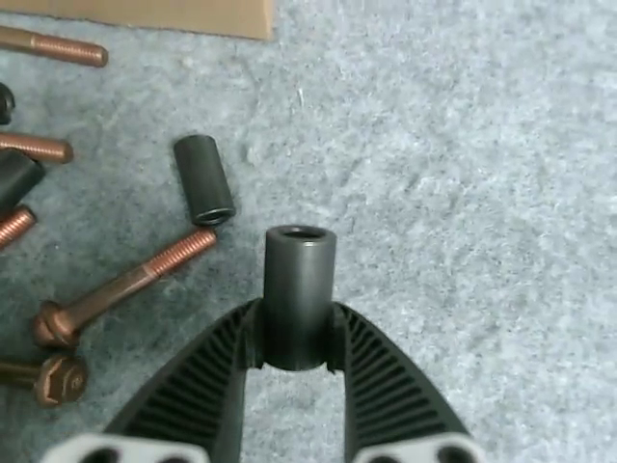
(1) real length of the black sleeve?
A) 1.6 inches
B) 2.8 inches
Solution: A
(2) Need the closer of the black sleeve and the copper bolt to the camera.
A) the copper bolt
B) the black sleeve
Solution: B
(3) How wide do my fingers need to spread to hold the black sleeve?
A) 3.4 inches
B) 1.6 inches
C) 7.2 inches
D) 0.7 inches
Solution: D
